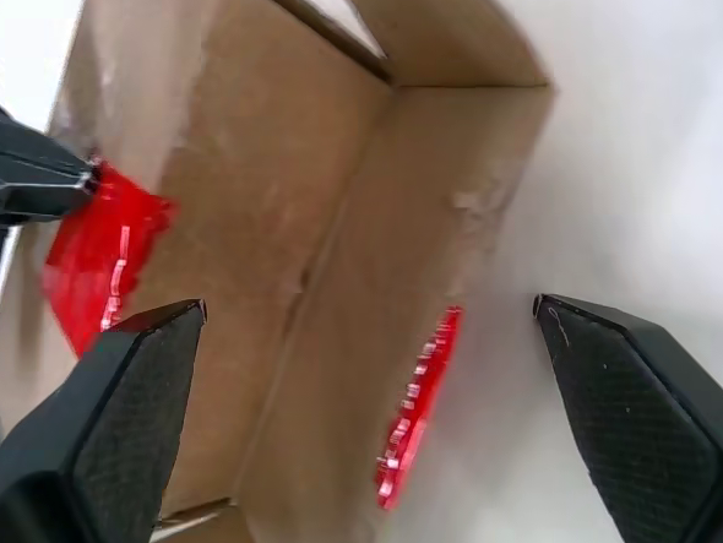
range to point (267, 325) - 13.3 cm.
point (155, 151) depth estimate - 10.0 cm.
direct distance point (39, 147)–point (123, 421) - 9.9 cm.
